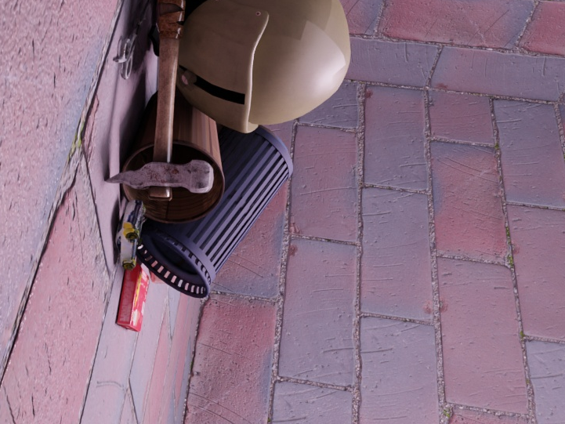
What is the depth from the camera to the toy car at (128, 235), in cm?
93.7
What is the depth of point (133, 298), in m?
1.07
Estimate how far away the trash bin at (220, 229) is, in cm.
105.8
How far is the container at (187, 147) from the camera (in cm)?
97.9
